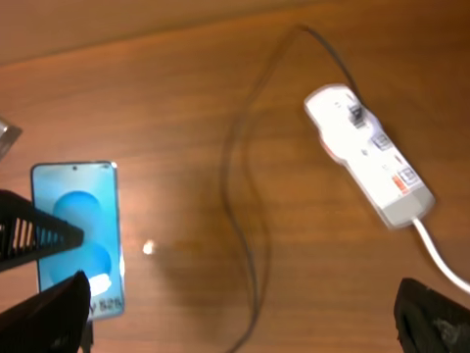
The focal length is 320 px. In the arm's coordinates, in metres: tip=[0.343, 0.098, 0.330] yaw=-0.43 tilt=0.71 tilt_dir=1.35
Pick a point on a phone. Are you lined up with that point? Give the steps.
Phone: pixel (74, 185)
Going straight down, the gripper lands at: (291, 269)
Error right in the image ~ -0.179 m
Error up in the image ~ 0.074 m
Image right, in the arm's axes = (cos(yaw), sin(yaw)) = (cos(-0.43), sin(-0.43)) = (0.909, -0.417)
Image up, in the arm's axes = (-sin(yaw), cos(yaw)) = (0.417, 0.909)
Move = error right * image right + error up * image up = -0.179 * (0.909, -0.417) + 0.074 * (0.417, 0.909) = (-0.132, 0.142) m
New position = tip + move = (0.343, 0.098) + (-0.132, 0.142) = (0.211, 0.240) m
Distance to move = sqrt((-0.132)**2 + 0.142**2) = 0.194 m
Lined up (within 0.02 m)? 0.194 >= 0.02, so no
